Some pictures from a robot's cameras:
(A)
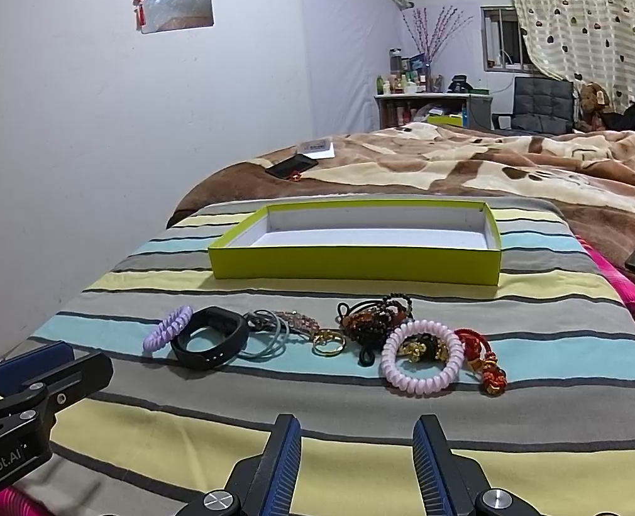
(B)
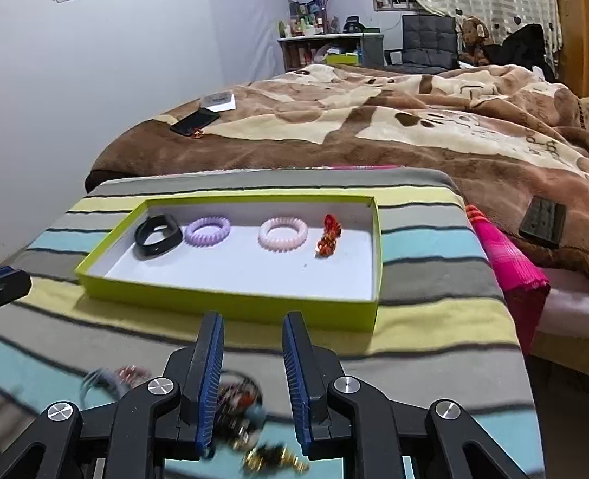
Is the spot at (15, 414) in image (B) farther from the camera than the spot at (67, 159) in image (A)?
No.
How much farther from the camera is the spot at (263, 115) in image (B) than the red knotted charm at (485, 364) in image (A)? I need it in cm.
73.5 centimetres.
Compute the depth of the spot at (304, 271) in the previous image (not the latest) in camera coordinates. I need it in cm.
About 36.0 centimetres.
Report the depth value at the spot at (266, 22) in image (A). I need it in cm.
About 188.2 centimetres.
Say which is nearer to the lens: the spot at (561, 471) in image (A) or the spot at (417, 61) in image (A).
The spot at (561, 471) in image (A).
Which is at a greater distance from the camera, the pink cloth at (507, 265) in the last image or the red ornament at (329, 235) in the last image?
The pink cloth.
